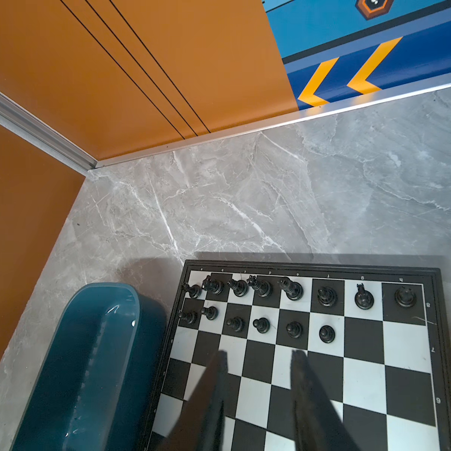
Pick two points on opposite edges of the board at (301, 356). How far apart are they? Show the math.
True span: about 31.5 cm
Opposite edges: (161, 355), (450, 358)
Span in the image = sqrt((450 - 161)^2 + (358 - 355)^2) = 289 px
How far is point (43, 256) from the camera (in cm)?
61.1
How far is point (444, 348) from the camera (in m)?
0.216
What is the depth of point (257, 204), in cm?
39.4
